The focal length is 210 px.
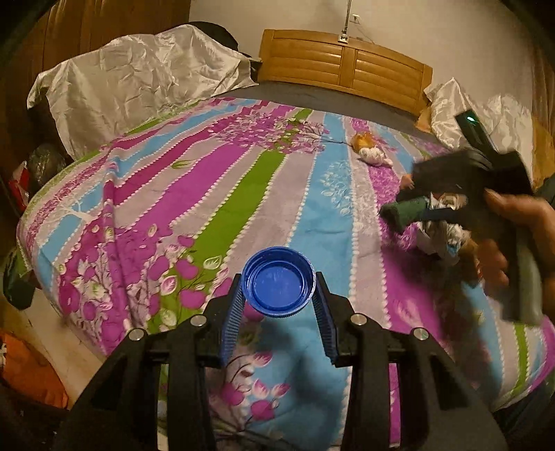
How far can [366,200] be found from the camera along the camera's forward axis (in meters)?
0.307

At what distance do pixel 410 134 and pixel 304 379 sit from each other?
108.8 centimetres

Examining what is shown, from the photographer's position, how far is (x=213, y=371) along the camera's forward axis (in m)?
0.125

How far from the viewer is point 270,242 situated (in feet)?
0.749

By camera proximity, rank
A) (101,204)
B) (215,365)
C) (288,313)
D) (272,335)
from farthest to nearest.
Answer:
(101,204)
(272,335)
(288,313)
(215,365)

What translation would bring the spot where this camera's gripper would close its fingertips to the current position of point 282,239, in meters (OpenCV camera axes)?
(0.003, -0.024, 0.103)

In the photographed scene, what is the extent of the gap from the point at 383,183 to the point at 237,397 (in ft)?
1.327

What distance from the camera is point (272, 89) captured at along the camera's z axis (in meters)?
1.165

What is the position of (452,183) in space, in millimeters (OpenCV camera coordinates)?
(148, -39, 135)

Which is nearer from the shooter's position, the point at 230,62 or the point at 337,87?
the point at 230,62

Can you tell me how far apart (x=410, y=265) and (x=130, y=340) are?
0.267 meters

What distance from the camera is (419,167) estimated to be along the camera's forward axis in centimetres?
16.6

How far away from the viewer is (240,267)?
0.198 m

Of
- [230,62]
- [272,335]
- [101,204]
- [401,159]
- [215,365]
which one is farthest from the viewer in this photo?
[230,62]

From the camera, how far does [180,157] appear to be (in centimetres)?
36.0

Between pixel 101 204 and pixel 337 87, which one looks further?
pixel 337 87

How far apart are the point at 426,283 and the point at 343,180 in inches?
8.51

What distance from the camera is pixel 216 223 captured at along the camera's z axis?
0.240 m

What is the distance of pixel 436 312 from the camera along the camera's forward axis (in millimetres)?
168

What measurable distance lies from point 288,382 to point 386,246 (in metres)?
0.192

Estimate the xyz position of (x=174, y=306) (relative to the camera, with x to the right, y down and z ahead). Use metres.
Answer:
(-0.089, 0.065, 0.155)

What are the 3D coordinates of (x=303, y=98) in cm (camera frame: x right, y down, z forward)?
(13.0, -72.4, 101.1)

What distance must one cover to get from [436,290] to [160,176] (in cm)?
43.0

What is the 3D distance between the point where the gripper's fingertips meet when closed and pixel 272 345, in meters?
0.056

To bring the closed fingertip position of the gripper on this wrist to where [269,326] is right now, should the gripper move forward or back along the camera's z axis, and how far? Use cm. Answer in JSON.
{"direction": "forward", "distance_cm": 2.6}

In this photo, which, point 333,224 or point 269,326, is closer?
point 269,326

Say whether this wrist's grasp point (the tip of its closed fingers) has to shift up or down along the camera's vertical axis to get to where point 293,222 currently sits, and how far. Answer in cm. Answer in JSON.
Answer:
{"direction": "up", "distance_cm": 4.4}
